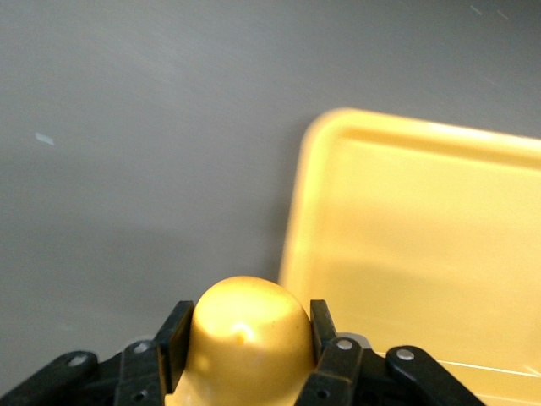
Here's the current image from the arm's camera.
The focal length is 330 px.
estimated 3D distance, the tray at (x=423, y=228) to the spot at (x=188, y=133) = 240 millimeters
